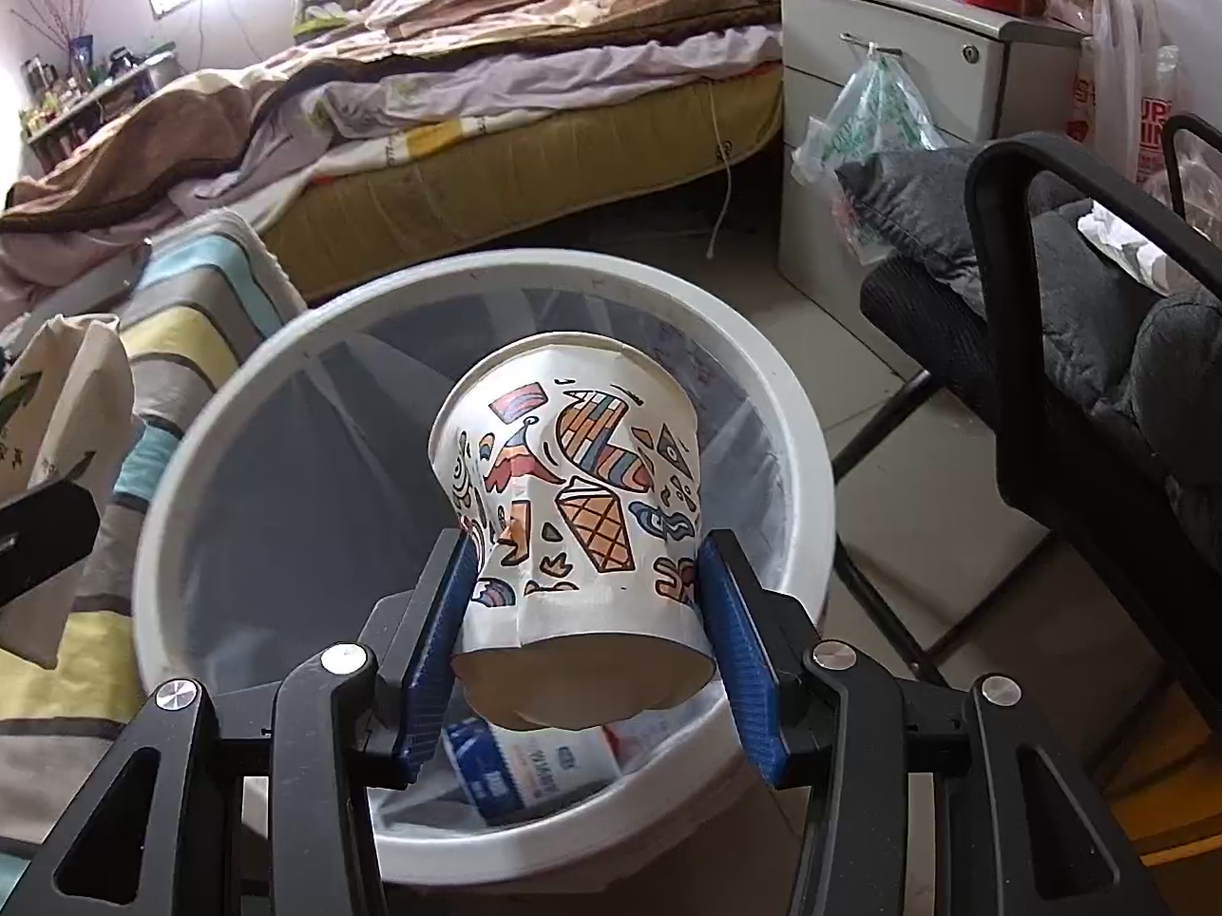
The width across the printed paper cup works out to 4.3 cm.
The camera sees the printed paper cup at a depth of 10.2 cm.
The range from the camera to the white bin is 25.6 cm.
